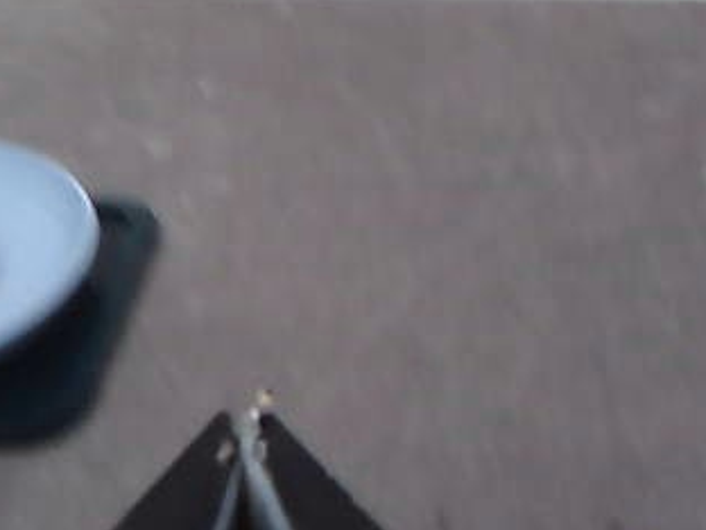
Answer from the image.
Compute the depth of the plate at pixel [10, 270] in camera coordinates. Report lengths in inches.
16.0
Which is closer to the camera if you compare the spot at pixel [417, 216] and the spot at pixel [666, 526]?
spot at pixel [666, 526]
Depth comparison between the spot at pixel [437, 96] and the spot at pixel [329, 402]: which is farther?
spot at pixel [437, 96]
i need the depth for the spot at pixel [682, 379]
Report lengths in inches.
15.4
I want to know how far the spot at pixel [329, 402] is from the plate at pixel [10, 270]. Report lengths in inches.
5.7
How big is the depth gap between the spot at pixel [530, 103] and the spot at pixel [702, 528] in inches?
10.3
